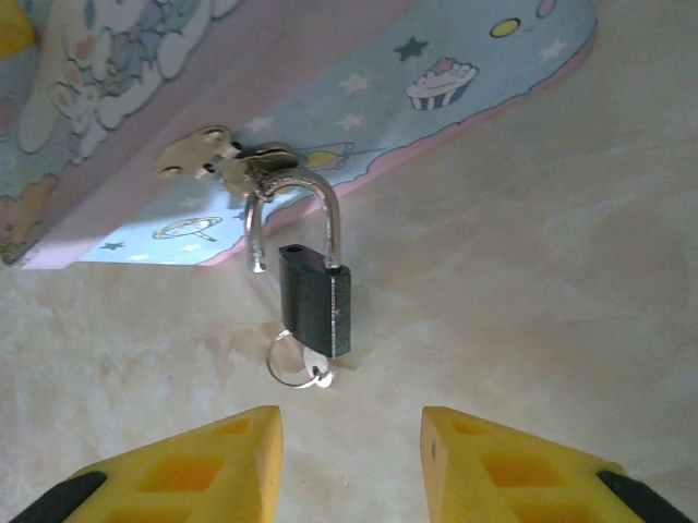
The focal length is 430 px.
Where along the depth axis is the spot at <412, 493>, counting from the camera in inches? 5.3
Under 4 inches from the camera, the spot at <202, 363>? No
Between the spot at <690, 208> and the spot at <96, 420>, which is further from where the shot was taken? spot at <96, 420>
Which lies at a shorter distance from the camera: the spot at <205, 506> or the spot at <638, 226>? spot at <205, 506>
What is the distance between the camera and the spot at <409, 114> in inches? 4.4
Distance, the spot at <409, 114> to the spot at <96, 420> in inches? 9.6
Based on this photo, what's the distance between the spot at <205, 506> and the spot at <638, 226> in inches? 4.3
